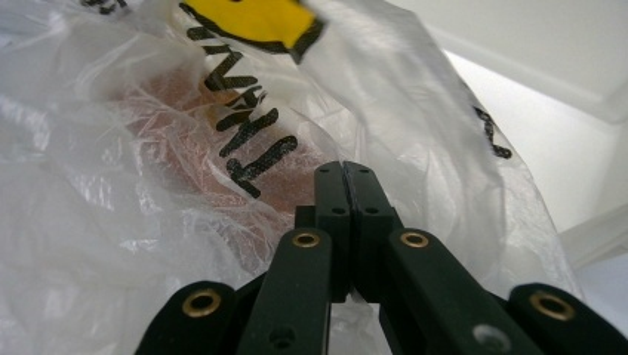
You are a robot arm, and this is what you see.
From the surface at column 394, row 293, how far is the white box at column 563, row 73? A rough figure will do.
Answer: roughly 27 cm
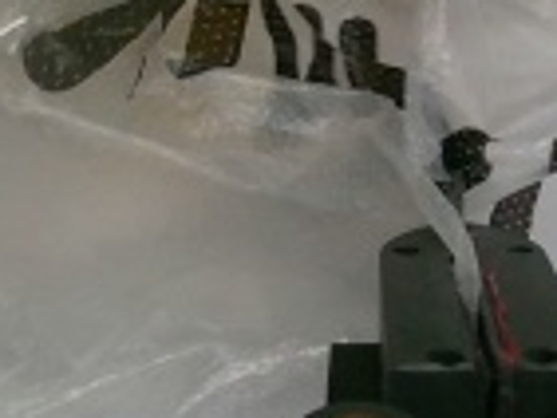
From the surface at column 191, row 384, how far is the surface at column 128, row 104? A rough figure will do.
Answer: roughly 5 cm
